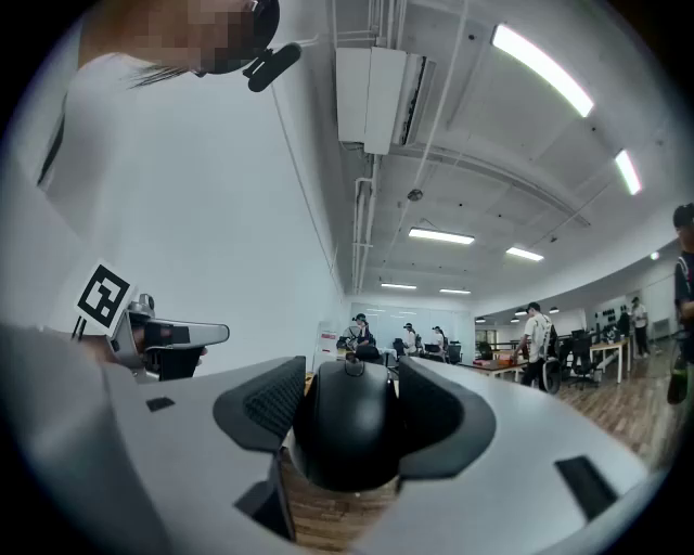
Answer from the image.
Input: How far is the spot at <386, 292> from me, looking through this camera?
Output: 588.2cm.
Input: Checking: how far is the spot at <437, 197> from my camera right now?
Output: 263.5cm.
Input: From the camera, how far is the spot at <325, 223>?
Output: 211.9cm.
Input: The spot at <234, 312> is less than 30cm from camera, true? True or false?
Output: False.
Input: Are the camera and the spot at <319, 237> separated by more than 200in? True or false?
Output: False.
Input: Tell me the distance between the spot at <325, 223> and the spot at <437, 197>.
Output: 214.4cm.
